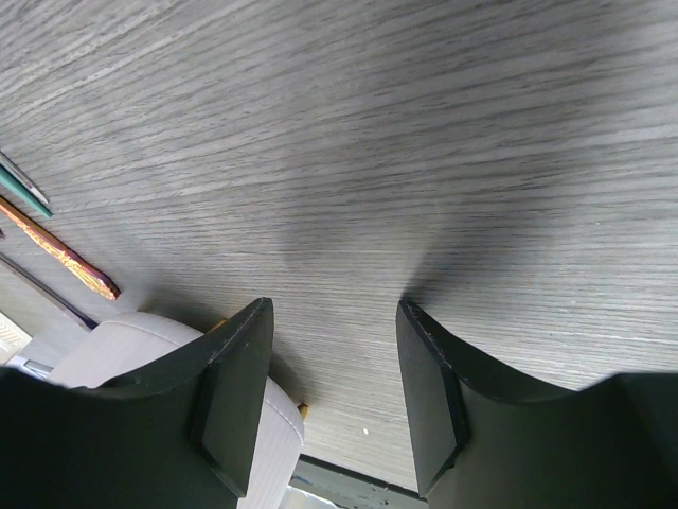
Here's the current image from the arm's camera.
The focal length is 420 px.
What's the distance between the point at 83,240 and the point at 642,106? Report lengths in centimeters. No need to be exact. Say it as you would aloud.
twenty-five centimetres
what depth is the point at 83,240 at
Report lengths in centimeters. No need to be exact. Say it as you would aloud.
twenty-three centimetres
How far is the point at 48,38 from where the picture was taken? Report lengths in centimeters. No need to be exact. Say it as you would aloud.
thirteen centimetres
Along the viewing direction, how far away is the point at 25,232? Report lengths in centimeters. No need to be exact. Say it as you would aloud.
twenty-five centimetres
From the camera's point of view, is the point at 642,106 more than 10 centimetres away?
no
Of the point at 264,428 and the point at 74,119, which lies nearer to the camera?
the point at 74,119
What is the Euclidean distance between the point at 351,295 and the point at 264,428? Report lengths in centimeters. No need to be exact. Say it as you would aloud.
ten centimetres
